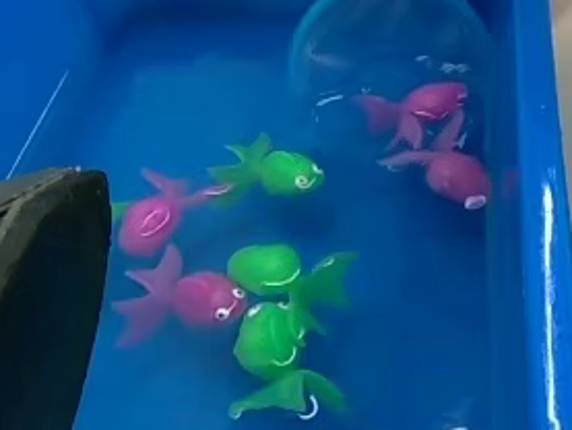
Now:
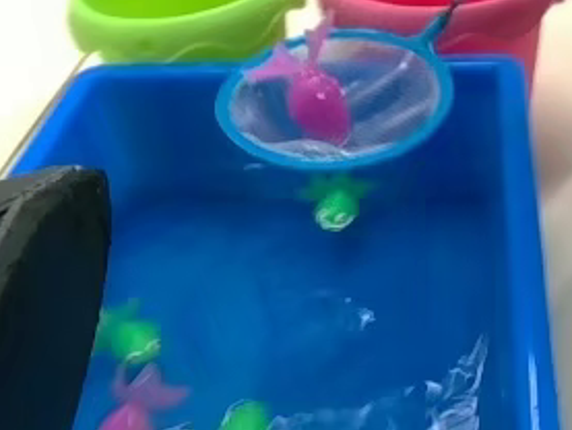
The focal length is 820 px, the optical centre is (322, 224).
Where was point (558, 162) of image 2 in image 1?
out of view
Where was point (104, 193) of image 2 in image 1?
on the gripper
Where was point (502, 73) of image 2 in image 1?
out of view
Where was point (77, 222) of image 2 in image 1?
on the gripper
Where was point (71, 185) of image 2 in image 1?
on the gripper
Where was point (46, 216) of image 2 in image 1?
on the gripper
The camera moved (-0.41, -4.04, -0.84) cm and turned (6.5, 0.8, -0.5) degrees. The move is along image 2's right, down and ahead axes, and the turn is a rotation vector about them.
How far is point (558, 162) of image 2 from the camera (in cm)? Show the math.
Same point in image 1: out of view, so can't triangulate
Depth by eye ≈ 40.4 cm
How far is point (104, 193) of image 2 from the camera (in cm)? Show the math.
Same point in image 1: it moves with the camera, so can't triangulate
Depth by eye ≈ 9.7 cm
